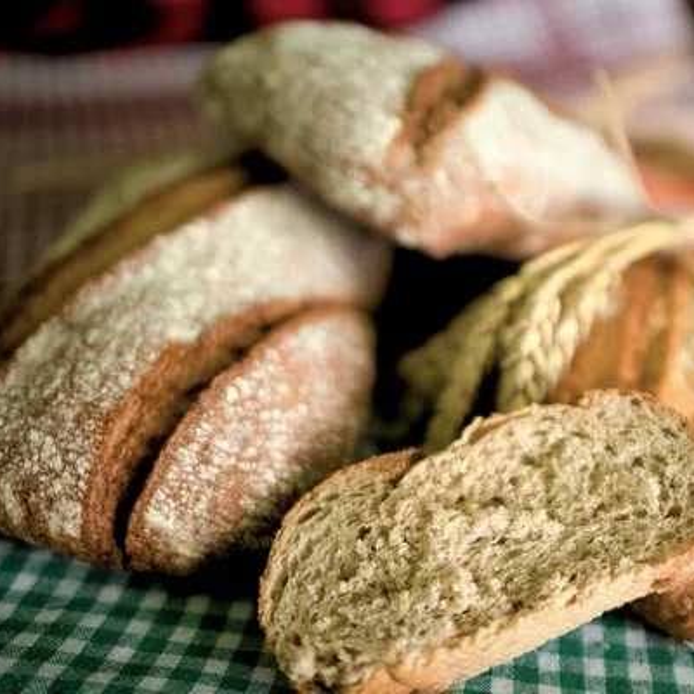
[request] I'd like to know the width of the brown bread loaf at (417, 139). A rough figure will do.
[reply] Roughly 3 inches.
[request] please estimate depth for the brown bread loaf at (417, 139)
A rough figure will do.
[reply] Roughly 23 inches.
